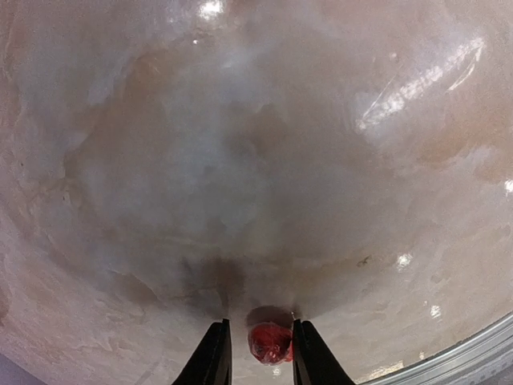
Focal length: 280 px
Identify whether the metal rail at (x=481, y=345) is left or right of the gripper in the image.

Right

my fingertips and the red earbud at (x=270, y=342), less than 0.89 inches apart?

Yep

